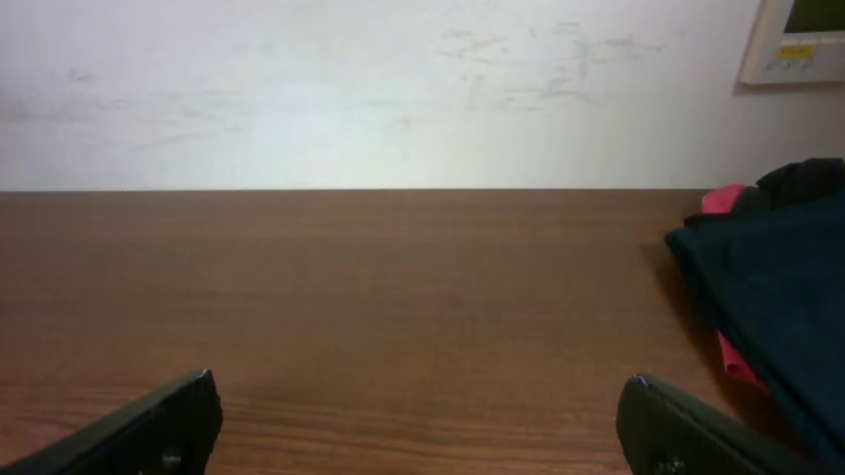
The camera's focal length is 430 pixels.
Estimate how far the dark blue garment at <761, 261> sits to the left or right of the gripper tips. Answer in a sentence. The lateral move that lines the hand up with the dark blue garment at <761, 261> is 29.8 cm right.
